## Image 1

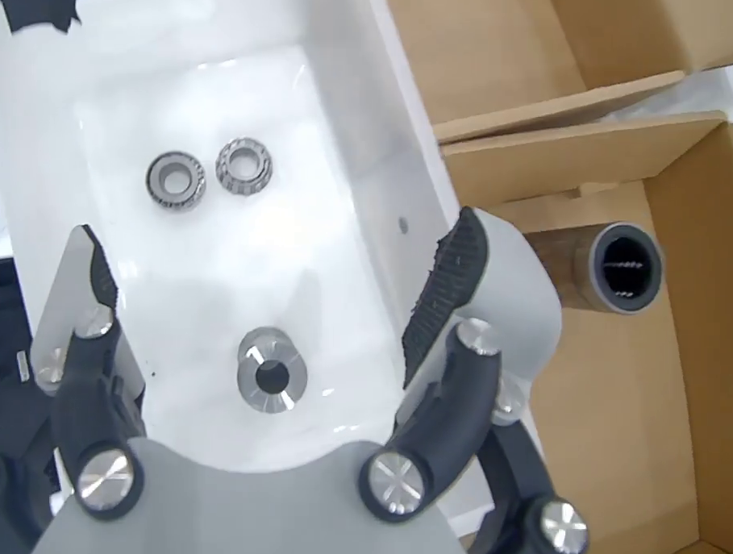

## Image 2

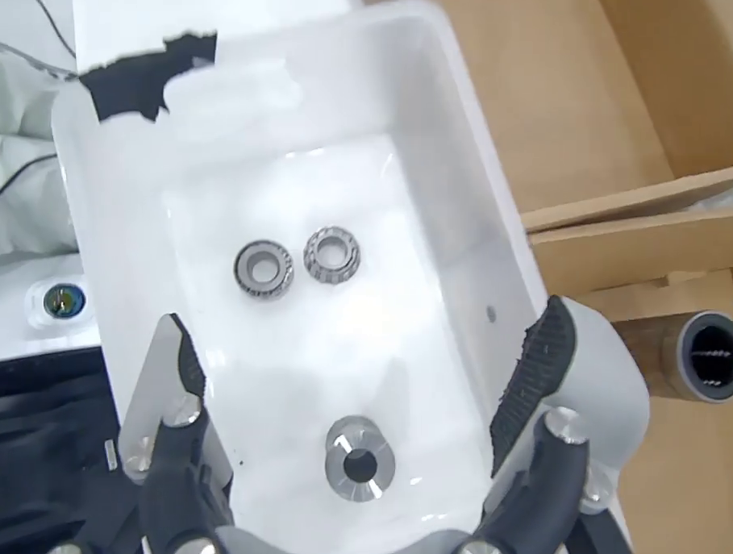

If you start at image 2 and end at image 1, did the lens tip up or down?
down
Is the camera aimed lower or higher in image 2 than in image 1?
higher
